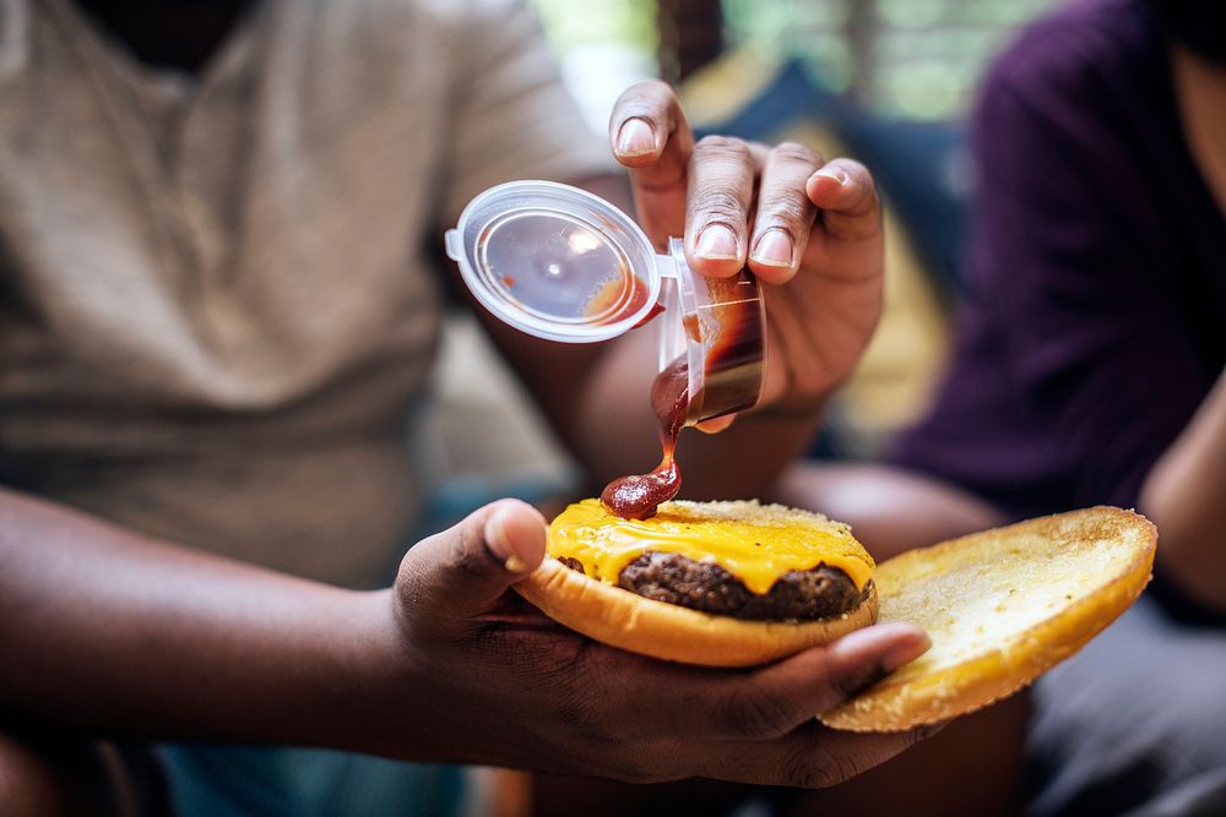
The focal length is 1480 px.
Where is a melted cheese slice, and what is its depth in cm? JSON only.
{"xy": [710, 539], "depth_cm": 40.7}
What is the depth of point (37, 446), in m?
0.575
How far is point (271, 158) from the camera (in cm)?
62.9
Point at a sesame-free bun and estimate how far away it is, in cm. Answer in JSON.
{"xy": [684, 622], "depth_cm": 38.5}
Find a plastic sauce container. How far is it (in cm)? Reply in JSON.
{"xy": [609, 287], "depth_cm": 43.4}
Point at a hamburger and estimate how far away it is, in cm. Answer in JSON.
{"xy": [839, 593], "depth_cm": 40.8}
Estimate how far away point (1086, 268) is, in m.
0.635
